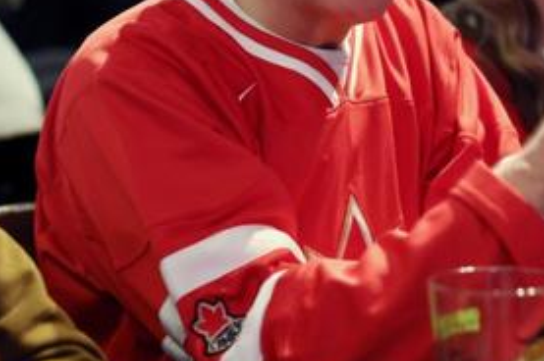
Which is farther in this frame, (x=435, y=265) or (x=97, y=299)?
(x=97, y=299)

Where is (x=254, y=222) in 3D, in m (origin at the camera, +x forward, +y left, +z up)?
(1.72, 0.02, -0.04)

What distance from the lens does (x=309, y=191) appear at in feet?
6.36

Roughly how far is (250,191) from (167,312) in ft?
0.48

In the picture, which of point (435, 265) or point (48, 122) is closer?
point (435, 265)

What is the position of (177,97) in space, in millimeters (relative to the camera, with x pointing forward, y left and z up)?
(1828, 98, 87)

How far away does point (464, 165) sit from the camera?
2.10 metres

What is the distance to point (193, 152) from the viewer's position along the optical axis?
5.83 feet

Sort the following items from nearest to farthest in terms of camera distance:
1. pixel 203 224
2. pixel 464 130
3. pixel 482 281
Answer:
pixel 482 281 → pixel 203 224 → pixel 464 130

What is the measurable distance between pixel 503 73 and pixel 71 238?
1.07m

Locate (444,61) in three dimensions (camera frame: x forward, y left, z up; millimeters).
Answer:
(2180, -216, 148)

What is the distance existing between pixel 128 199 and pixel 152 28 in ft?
0.70

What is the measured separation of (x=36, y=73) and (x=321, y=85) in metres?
2.44

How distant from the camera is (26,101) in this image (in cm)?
377

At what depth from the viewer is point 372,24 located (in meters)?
2.14

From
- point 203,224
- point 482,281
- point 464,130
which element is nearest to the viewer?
point 482,281

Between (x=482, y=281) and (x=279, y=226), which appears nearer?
(x=482, y=281)

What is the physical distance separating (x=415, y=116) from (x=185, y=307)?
499mm

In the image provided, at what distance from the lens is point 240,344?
1.66 metres

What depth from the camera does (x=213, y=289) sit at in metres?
1.69

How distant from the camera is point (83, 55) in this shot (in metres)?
1.89

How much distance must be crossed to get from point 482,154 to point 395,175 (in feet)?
0.53

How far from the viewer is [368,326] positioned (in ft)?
5.19
